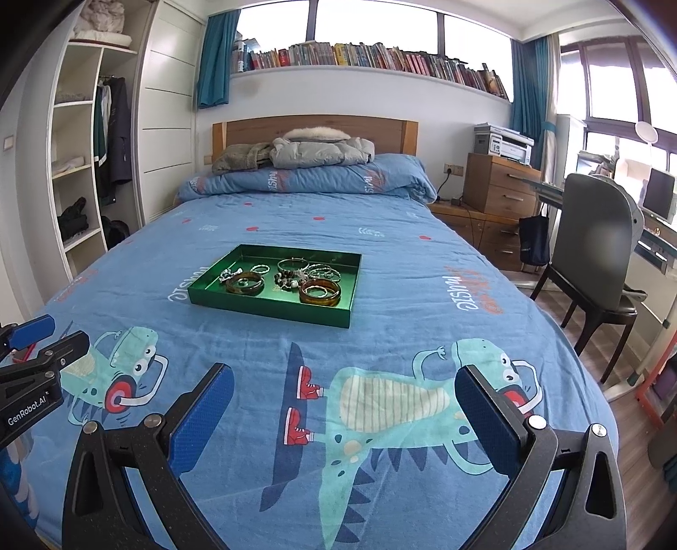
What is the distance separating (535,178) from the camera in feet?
4.70

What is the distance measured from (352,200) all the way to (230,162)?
30.65 inches

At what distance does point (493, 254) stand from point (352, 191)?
3.869 ft

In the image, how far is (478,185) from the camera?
1.65 meters

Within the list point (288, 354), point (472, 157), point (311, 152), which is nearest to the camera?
point (288, 354)

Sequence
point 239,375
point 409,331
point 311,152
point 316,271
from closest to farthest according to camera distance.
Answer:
point 239,375
point 409,331
point 316,271
point 311,152

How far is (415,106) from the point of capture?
1583 mm

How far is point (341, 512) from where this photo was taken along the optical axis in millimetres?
181

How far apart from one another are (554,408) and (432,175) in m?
1.98

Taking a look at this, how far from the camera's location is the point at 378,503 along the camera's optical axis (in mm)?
187

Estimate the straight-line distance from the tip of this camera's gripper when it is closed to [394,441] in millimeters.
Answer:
182

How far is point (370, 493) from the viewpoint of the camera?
0.644ft

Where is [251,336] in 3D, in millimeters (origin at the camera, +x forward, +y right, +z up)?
(373, -142, -72)

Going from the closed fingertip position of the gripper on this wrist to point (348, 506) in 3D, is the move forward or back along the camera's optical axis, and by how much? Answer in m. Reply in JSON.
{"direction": "forward", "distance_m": 0.057}

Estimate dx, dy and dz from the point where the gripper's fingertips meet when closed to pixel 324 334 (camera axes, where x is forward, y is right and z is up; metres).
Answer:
(0.257, -0.031, -0.033)

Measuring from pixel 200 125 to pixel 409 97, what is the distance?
168.6 centimetres

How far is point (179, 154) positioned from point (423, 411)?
2.19m

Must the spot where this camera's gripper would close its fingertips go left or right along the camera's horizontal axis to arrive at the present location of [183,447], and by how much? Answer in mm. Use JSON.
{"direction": "left", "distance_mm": 54}

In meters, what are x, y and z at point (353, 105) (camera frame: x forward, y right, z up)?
(1.594, 0.060, 1.361)

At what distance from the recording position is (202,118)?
5.161 feet

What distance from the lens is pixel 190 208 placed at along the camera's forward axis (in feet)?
3.75

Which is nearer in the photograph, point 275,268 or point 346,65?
point 275,268

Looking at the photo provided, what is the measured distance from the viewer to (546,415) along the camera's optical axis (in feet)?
0.79

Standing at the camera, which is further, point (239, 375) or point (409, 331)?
point (409, 331)

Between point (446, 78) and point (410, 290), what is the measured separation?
201.4cm

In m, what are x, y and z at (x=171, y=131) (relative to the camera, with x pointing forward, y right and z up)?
(1.331, -1.273, 1.152)

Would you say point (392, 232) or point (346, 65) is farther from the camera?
point (346, 65)
